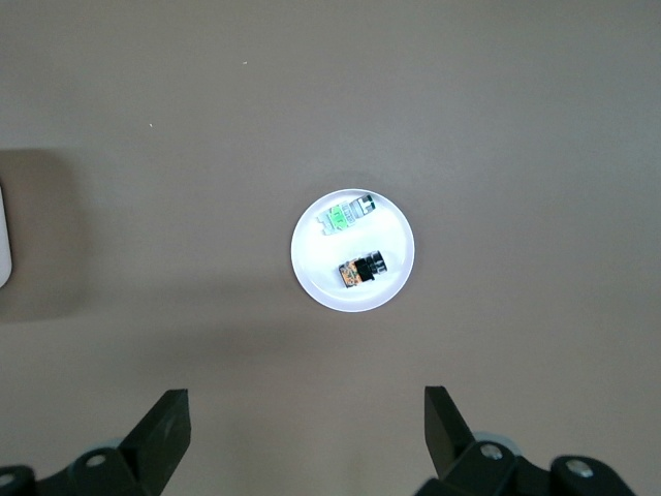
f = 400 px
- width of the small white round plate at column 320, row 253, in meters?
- About 0.183 meters, judging by the image.
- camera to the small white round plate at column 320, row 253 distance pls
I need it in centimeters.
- It's 61.1 centimeters away.
